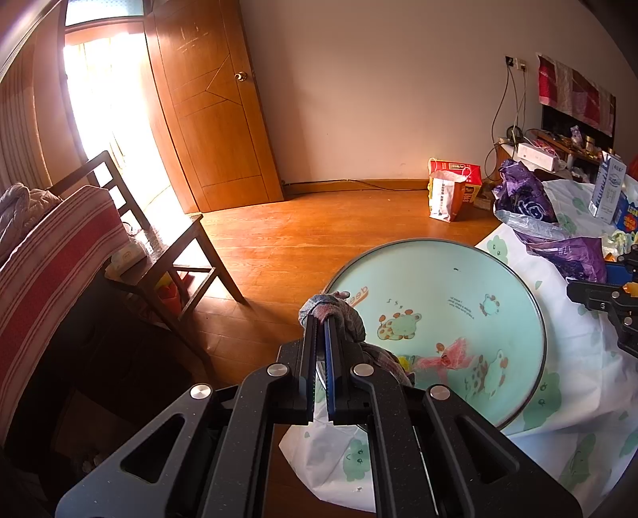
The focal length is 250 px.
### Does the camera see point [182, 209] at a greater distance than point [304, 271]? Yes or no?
yes

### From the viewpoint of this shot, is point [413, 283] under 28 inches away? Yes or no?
yes

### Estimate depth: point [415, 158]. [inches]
58.2 inches

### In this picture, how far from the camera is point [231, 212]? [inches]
71.2 inches

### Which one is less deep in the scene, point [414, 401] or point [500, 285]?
point [414, 401]

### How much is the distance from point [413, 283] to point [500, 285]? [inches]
4.5 inches

